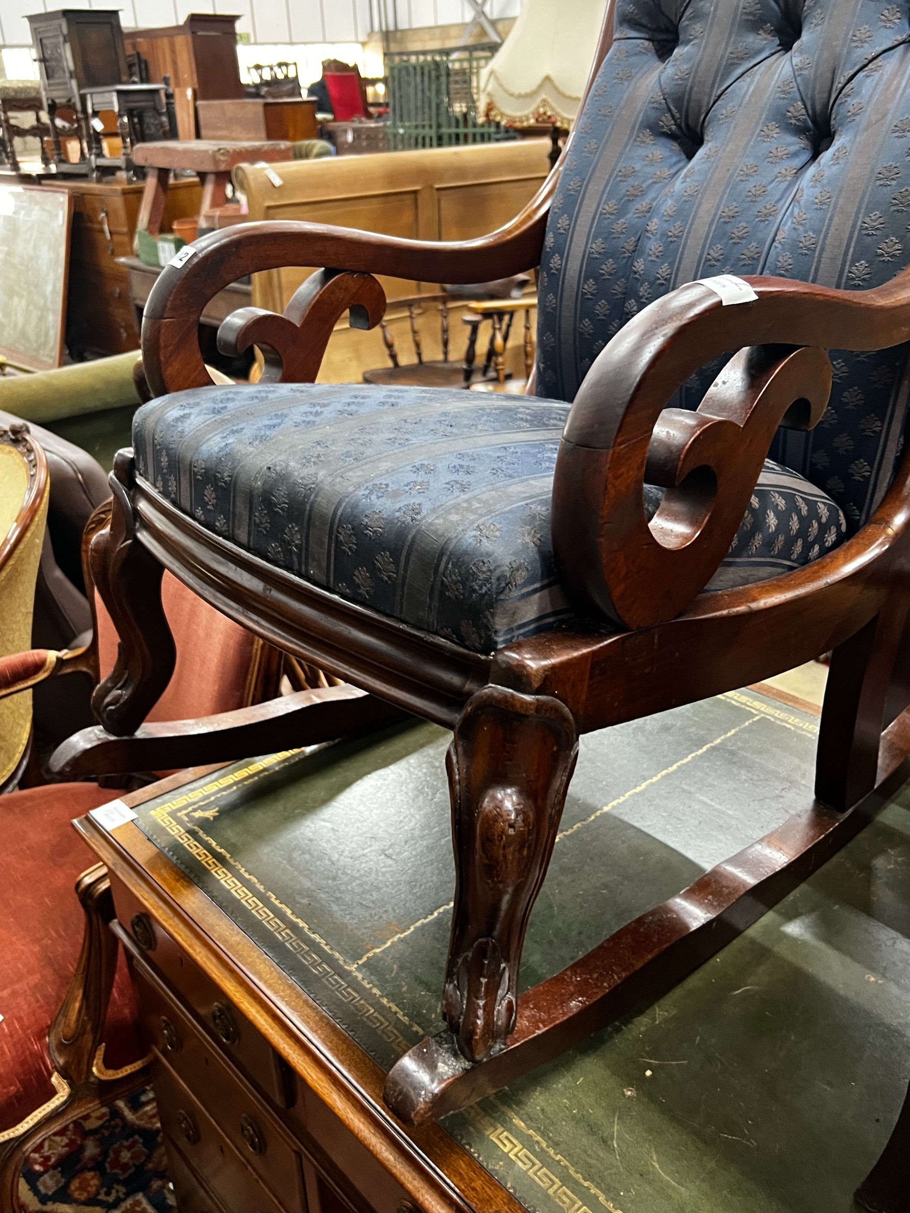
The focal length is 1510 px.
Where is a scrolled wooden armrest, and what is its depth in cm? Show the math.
Position in the image: (313, 250)
Endpoints: (142, 319), (546, 214)
Size in the image = √((546 - 142)² + (319 - 214)²) = 417 px
Real size ≈ 41.5 cm
Depth = focal length · real size / size in the image = 1510 · 41.5 / 417 = 150.3 cm
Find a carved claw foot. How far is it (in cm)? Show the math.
Position in the image: (501, 851)
Endpoints: (472, 1058), (519, 698)
Size in the image = √((519 - 472)² + (1058 - 698)²) = 363 px
Real size ≈ 26.8 cm
Depth = focal length · real size / size in the image = 1510 · 26.8 / 363 = 111.5 cm
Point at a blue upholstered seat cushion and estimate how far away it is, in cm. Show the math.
Position in the image: (419, 500)
Endpoints: (137, 456), (821, 553)
Size in the image = √((821 - 137)² + (553 - 456)²) = 691 px
Real size ≈ 56.3 cm
Depth = focal length · real size / size in the image = 1510 · 56.3 / 691 = 123.0 cm
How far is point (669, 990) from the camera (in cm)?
133.2
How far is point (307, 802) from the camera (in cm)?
159.6
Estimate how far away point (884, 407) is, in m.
1.33
